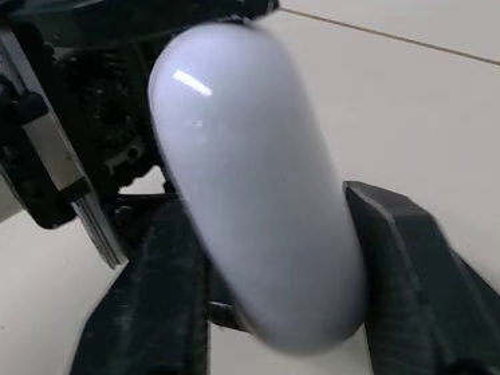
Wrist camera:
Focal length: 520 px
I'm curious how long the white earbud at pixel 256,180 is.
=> Roughly 0.048 m
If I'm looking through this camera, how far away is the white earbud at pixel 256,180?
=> Roughly 0.070 m
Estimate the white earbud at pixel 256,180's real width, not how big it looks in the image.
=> Roughly 0.022 m
